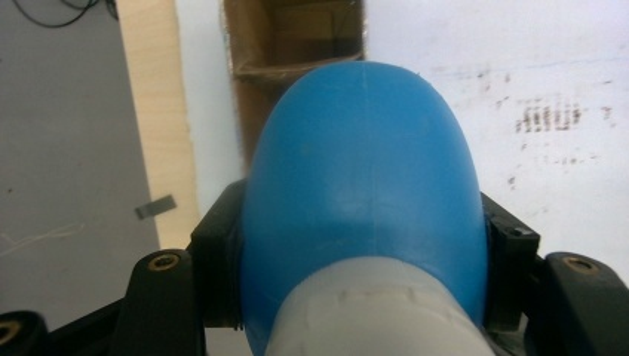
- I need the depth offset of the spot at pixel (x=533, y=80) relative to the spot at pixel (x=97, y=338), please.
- 31.4 centimeters
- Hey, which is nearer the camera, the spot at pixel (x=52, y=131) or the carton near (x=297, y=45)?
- the carton near (x=297, y=45)
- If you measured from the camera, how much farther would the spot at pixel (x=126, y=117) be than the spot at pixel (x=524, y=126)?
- 71.0 centimeters
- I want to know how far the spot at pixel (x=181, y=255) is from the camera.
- 7.1 centimeters
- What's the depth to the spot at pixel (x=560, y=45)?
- 36.9 centimeters
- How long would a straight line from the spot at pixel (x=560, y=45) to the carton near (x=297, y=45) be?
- 30.5 centimeters
